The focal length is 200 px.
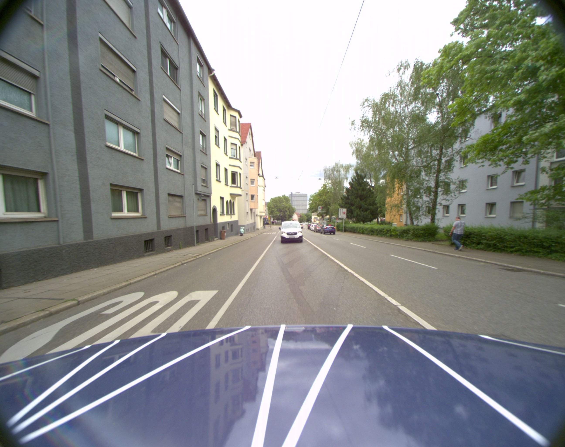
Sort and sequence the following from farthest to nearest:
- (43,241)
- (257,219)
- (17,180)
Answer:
(257,219) → (43,241) → (17,180)

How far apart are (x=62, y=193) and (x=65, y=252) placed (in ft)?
5.67

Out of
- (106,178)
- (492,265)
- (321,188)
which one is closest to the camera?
(106,178)

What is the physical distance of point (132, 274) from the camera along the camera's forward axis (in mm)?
6649

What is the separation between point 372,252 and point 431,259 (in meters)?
2.61

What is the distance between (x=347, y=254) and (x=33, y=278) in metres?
10.8

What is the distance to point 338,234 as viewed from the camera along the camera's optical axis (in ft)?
91.6

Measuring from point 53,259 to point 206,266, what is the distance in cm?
426

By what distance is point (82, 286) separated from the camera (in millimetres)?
5301

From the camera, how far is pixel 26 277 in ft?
16.2

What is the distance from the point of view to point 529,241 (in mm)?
8431

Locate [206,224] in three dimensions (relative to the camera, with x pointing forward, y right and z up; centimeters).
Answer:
(1625, -633, 7)

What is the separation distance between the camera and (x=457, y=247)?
10.9 m

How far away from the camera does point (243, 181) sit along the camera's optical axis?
31124 millimetres

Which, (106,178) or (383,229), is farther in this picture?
(383,229)

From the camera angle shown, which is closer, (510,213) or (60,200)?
(60,200)

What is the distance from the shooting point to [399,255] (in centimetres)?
1014

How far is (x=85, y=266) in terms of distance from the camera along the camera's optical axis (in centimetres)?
638

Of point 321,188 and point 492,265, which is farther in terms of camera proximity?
point 321,188

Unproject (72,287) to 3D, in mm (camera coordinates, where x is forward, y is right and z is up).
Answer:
(5218, -5565, -1608)

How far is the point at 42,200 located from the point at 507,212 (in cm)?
2933

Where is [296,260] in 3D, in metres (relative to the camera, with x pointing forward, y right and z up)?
(8.53, 0.54, -1.50)

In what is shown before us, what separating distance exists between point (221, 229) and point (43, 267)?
14768 millimetres
